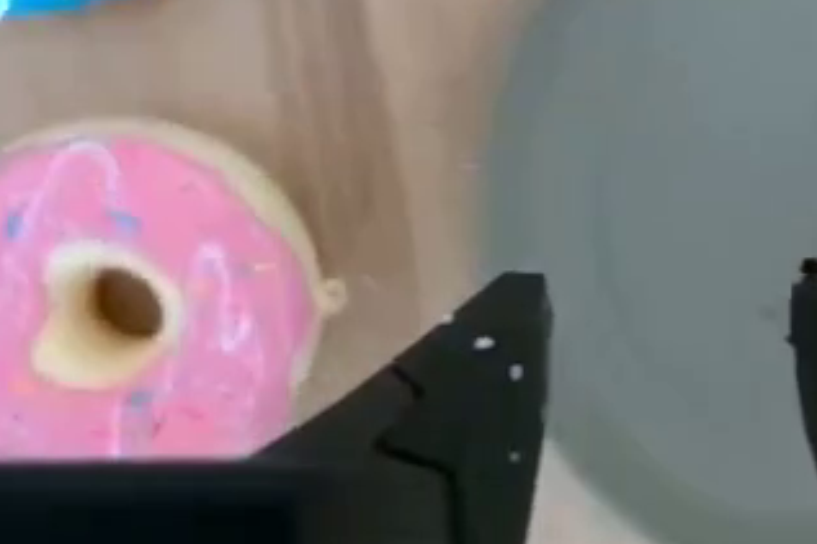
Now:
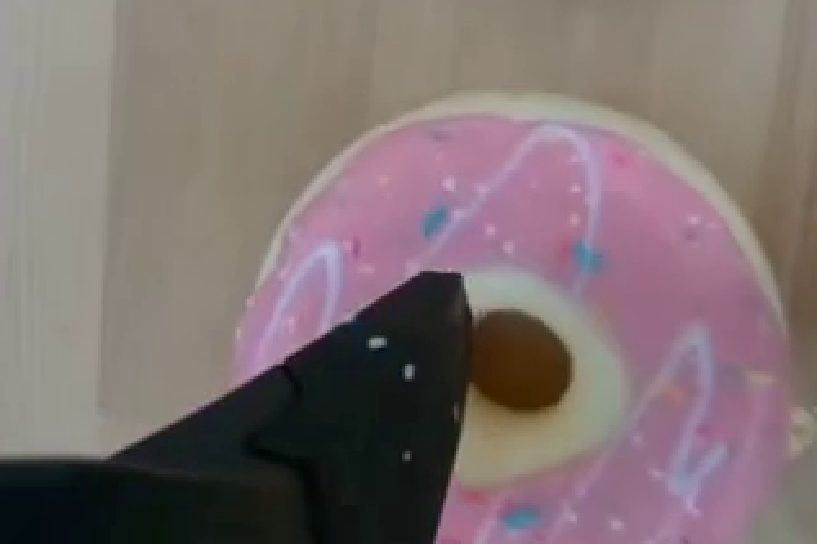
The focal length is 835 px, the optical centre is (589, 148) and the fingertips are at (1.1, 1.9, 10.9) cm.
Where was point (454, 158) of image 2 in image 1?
[12, 181]
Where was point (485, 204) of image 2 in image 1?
[42, 205]
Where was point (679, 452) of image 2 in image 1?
[222, 326]
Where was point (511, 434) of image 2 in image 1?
[124, 349]
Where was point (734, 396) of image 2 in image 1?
[246, 281]
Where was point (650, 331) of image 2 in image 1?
[179, 254]
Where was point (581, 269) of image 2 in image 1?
[125, 228]
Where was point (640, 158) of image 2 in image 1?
[143, 147]
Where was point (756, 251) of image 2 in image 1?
[262, 183]
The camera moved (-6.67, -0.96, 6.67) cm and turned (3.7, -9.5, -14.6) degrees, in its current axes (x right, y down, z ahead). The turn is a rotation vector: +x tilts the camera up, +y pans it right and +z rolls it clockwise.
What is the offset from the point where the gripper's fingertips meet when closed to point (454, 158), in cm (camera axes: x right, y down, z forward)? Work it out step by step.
Match in image 1: (12, 181)
Lens distortion: small
With the camera's turn undone = (12, 181) rotated by (-3.7, 9.5, 14.6) degrees = (199, 112)
Shift in x = 199 - 454 = -255 px
Pixels from centre = 199 - 589 = -390 px
Depth = (focal length * move right - pixels from centre * move ahead) / shift = (835 * (-6.67) - (-390) * 6.67) / (-255) = (-5569.45 - (-2601.3)) / (-255) = -2968.15 / (-255) = 11.6 cm
Right of the camera = (x - centre x) * depth / focal length = (454 - 589) * 11.6 / 835 = -1.9 cm
Down from the camera = (y - centre y) * depth / focal length = (158 - 148) * 11.6 / 835 = 0.1 cm
From the fingertips = (right, down, depth) - fingertips = (-1.9, 0.1, 11.6) - (1.1, 1.9, 10.9) = (-3.0, -1.8, 0.7) cm
Between the fingers? maybe
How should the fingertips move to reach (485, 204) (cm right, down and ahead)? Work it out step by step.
Match in image 1: (42, 205)
Lens distortion: small
With the camera's turn undone = (42, 205) rotated by (-3.7, 9.5, 14.6) degrees = (217, 140)
Shift in x = 217 - 485 = -268 px
Pixels from centre = 217 - 589 = -372 px
Depth = (focal length * move right - pixels from centre * move ahead) / shift = (835 * (-6.67) - (-372) * 6.67) / (-268) = (-5569.45 - (-2481.24)) / (-268) = -3088.21 / (-268) = 11.5 cm
Right of the camera = (x - centre x) * depth / focal length = (485 - 589) * 11.5 / 835 = -1.4 cm
Down from the camera = (y - centre y) * depth / focal length = (204 - 148) * 11.5 / 835 = 0.8 cm
From the fingertips = (right, down, depth) - fingertips = (-1.4, 0.8, 11.5) - (1.1, 1.9, 10.9) = (-2.5, -1.1, 0.6) cm
Between the fingers? maybe
